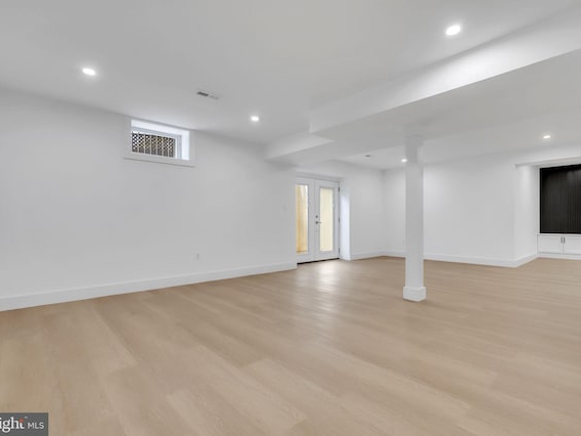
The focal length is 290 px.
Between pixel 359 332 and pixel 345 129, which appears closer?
pixel 359 332

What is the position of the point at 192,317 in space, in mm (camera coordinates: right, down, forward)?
(-1154, 1192, 3479)

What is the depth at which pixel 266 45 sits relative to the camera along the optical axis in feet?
9.18

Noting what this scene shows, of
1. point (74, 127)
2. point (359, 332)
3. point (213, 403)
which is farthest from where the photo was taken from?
point (74, 127)

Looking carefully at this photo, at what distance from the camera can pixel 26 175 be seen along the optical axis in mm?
4015

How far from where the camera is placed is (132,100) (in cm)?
415

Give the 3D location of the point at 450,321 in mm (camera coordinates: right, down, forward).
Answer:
(1816, 1172, 3130)

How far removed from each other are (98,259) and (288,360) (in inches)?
143

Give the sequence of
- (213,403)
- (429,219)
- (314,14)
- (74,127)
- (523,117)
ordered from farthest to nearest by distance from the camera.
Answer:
1. (429,219)
2. (74,127)
3. (523,117)
4. (314,14)
5. (213,403)

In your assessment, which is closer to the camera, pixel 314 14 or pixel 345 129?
pixel 314 14

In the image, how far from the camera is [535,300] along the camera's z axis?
386cm

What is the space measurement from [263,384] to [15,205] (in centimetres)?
413

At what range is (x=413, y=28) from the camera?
246cm

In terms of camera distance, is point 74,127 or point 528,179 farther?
point 528,179

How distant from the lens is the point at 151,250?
499 centimetres

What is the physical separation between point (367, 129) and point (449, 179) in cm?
495

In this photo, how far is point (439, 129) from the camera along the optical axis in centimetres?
398

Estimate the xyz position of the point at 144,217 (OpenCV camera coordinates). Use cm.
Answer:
(-243, -1, 493)

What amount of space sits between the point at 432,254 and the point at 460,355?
20.7 feet

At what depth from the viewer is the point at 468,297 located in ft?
13.4

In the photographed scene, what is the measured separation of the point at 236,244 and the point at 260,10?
4.40 metres

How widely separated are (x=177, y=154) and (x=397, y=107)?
4.04 metres

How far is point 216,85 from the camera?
12.0 ft
